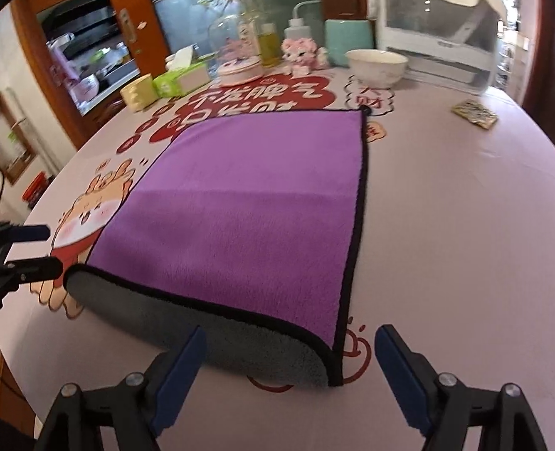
| depth separation pixel (371, 370) to pixel (410, 181) | 3.8 in. |
| which nearer pixel (255, 55) vs pixel (489, 382) | Pixel (489, 382). |
| pixel (174, 92) depth | 21.5 in. |
| pixel (434, 126) depth estimate | 11.7 in. |
